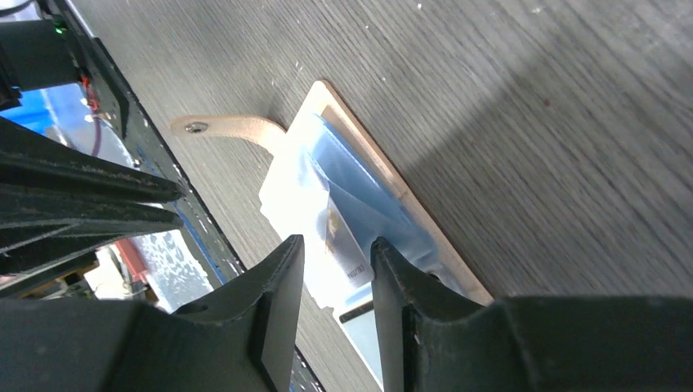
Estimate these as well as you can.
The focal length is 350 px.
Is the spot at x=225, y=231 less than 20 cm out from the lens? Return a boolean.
False
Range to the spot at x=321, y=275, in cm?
16.0 cm.
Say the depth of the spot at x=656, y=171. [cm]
8.0 cm.
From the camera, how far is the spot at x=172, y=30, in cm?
21.9 cm.
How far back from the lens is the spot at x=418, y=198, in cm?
13.4 cm.
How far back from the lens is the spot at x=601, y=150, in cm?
8.6 cm.
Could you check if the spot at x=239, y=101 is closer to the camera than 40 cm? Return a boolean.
True
